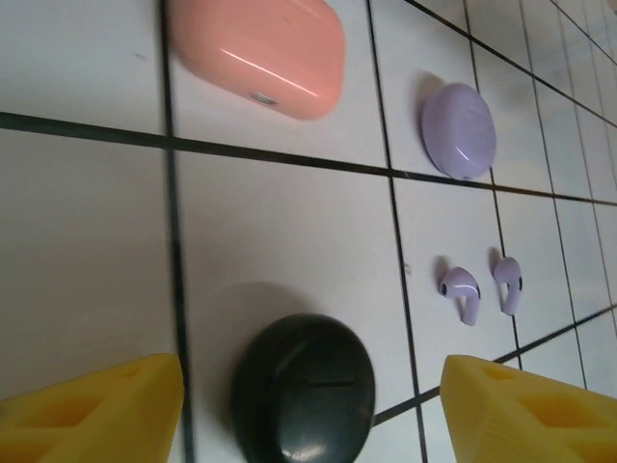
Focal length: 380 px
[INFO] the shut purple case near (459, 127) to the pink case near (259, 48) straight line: 11 centimeters
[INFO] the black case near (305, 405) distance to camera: 11 centimeters
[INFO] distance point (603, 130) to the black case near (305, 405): 48 centimeters
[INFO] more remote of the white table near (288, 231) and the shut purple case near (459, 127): the shut purple case
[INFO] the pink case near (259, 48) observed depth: 11 centimeters
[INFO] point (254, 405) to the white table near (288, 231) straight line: 6 centimeters
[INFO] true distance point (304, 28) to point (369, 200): 7 centimeters
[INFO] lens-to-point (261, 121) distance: 13 centimeters
